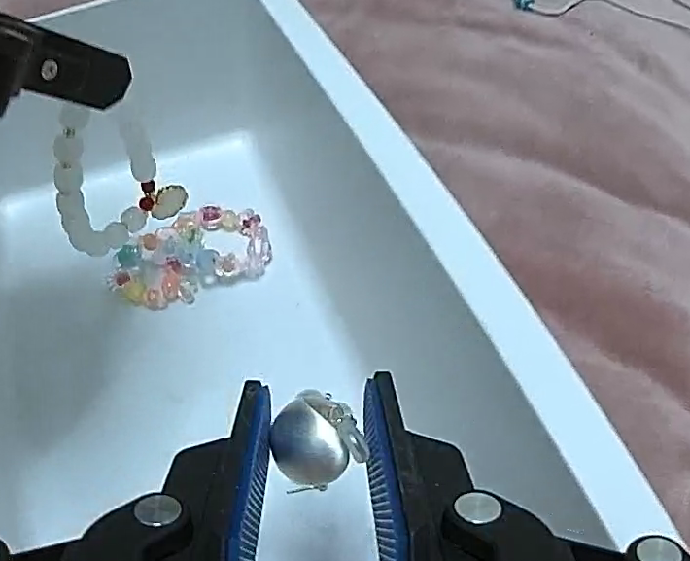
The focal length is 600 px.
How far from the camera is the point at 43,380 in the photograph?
0.750 ft

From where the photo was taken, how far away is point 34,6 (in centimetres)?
39.1

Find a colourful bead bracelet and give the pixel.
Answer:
(194, 258)

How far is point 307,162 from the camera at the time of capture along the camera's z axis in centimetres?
23.5

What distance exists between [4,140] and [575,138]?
310mm

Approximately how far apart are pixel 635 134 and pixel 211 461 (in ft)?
1.065

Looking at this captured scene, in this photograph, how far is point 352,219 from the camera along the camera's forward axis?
0.202m

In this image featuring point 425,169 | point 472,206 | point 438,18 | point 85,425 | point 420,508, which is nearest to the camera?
point 420,508

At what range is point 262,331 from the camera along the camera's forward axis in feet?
0.823

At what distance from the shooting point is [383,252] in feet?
0.604

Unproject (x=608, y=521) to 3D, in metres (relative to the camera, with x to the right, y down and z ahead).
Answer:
(0.054, 0.050, 0.107)

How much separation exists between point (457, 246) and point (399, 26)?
0.278 metres

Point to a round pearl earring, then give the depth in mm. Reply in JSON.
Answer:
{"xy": [311, 442], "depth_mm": 110}

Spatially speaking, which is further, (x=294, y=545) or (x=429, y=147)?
(x=429, y=147)

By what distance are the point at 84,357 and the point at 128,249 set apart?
0.059 meters

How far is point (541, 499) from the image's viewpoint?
128 mm

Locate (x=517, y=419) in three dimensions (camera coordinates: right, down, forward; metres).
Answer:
(0.040, 0.032, 0.132)

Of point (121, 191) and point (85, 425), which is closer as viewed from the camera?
point (85, 425)

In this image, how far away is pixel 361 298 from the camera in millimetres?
217
